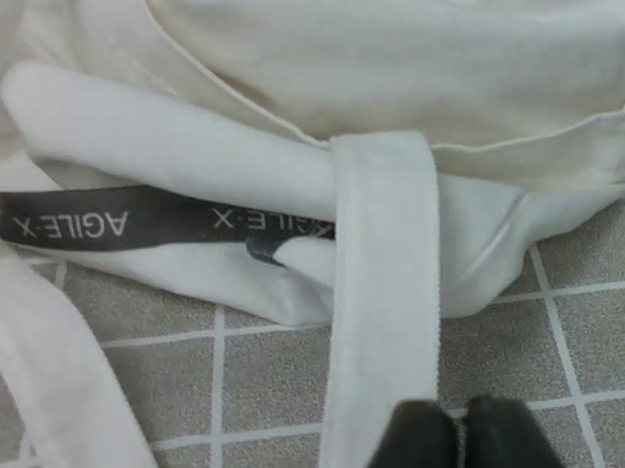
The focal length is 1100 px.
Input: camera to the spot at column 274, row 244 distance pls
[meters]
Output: Around 0.290 meters.
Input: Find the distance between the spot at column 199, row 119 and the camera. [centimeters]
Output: The spot at column 199, row 119 sits about 29.1 centimeters away.
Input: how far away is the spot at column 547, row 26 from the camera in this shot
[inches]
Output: It's about 12.0 inches away.
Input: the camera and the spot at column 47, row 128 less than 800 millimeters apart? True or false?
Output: true
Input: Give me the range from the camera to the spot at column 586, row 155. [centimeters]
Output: I'd say 32.6 centimeters.
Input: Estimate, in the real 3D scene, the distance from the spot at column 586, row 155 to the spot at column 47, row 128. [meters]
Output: Estimated: 0.155 meters.
